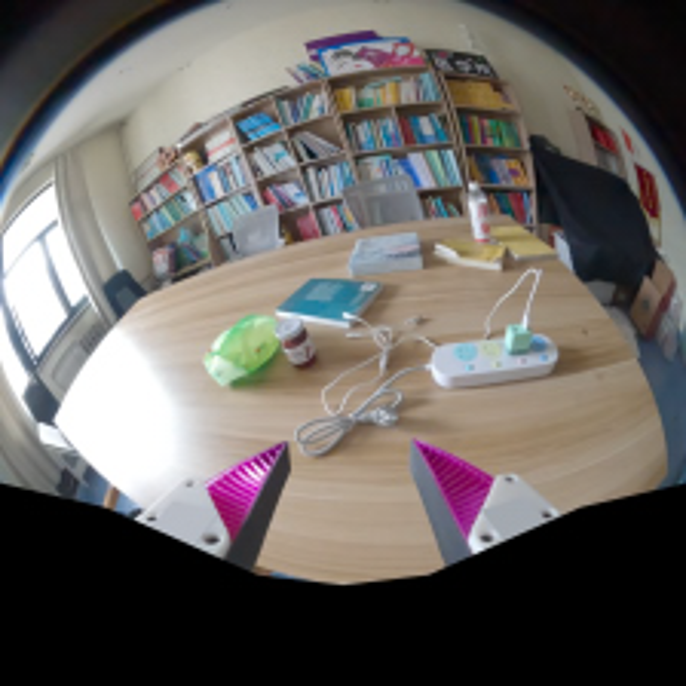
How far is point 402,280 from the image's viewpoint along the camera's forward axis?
0.675 meters

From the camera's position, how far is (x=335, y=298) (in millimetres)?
649

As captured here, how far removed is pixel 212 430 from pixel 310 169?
1.905m

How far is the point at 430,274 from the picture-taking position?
0.666m

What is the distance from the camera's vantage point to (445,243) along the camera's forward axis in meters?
0.736

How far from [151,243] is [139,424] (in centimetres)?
269.4

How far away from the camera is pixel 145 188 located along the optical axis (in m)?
1.768

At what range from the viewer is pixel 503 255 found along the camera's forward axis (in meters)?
0.629

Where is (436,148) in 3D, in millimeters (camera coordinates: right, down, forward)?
(678, -1419, 1479)

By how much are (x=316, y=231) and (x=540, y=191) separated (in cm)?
190.3

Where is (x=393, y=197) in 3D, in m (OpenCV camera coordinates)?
(0.295, -0.860, 1.405)

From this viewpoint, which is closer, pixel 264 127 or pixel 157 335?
pixel 157 335

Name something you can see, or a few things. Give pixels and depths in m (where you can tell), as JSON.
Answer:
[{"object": "white charger", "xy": [519, 341], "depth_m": 0.347}, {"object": "green pouch", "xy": [243, 350], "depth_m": 0.512}, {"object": "round wooden table", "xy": [185, 369], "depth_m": 0.634}, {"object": "window", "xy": [38, 261]}, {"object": "small bottle", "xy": [298, 344], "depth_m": 0.476}, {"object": "teal book", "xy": [329, 301], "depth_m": 0.648}]

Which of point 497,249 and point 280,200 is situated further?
point 280,200

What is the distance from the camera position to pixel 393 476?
0.312 m

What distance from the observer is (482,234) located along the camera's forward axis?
68.6 centimetres

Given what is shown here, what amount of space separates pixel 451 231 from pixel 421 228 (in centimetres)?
13.4

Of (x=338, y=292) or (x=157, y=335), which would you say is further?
(x=157, y=335)
